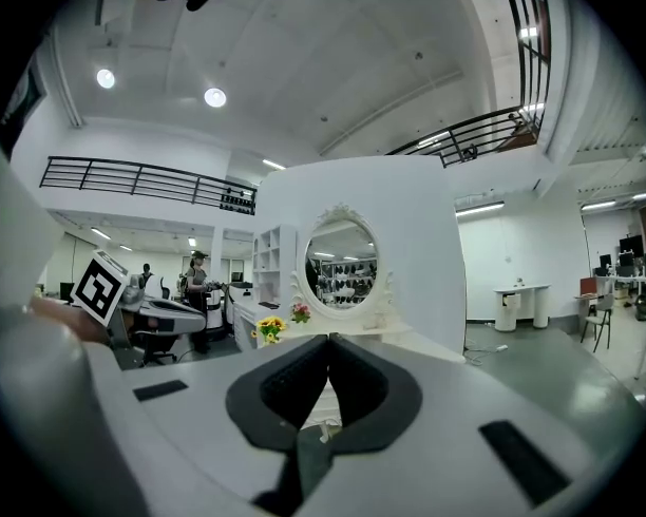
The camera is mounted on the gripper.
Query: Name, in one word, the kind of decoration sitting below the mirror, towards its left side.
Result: Flowers
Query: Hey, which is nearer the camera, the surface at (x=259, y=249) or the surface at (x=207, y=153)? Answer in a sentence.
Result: Looking at the surface at (x=259, y=249) and the surface at (x=207, y=153), the camera sits closer to the surface at (x=259, y=249).
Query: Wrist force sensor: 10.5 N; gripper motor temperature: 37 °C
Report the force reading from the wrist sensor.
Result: 10.5 N
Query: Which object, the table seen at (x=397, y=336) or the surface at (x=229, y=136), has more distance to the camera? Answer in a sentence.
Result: For the table seen at (x=397, y=336) versus the surface at (x=229, y=136), the deeper object is the surface at (x=229, y=136).
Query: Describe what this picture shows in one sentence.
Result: A wide-angle view from a gripper with dark jaws shows a bright, white-walled room with a vanity and an ornate mirror, desks, a person in the background and a railed upper level.
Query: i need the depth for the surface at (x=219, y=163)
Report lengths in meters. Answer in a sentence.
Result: The surface at (x=219, y=163) lies at roughly 3.57 m from the camera.
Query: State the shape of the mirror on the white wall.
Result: Oval
